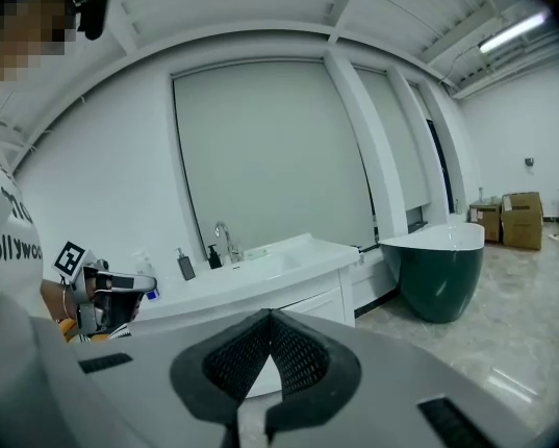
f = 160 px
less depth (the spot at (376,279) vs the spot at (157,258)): the spot at (157,258)
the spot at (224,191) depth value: 113cm
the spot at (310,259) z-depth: 62cm
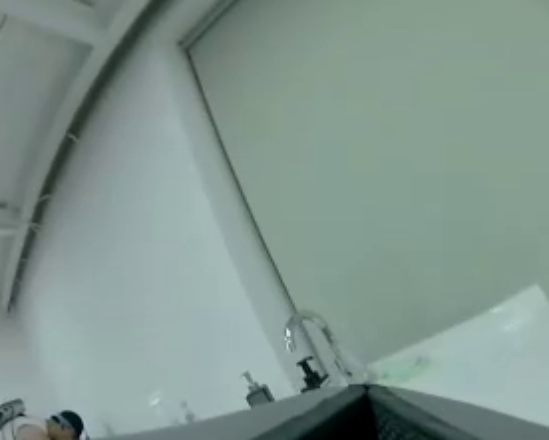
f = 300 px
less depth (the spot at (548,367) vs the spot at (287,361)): the spot at (548,367)
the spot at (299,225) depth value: 111cm
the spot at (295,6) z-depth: 119cm
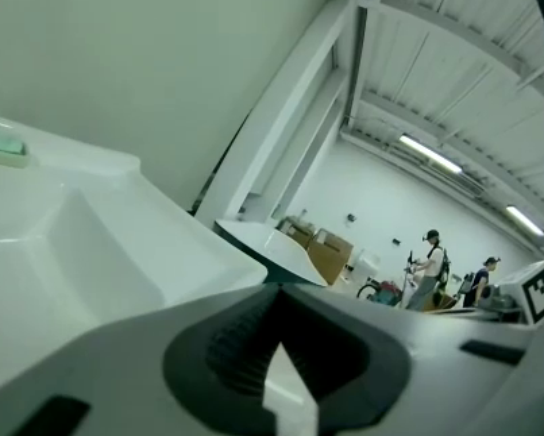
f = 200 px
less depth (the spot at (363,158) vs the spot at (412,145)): the spot at (412,145)
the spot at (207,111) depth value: 94cm
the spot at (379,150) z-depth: 330cm
